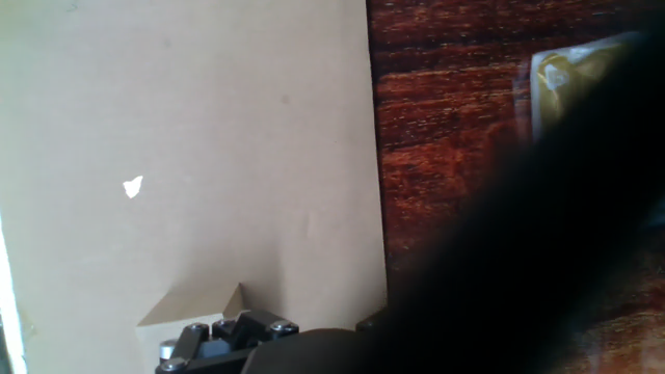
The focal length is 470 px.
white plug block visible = 0
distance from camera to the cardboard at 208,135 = 354 millimeters
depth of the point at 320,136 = 357 millimeters
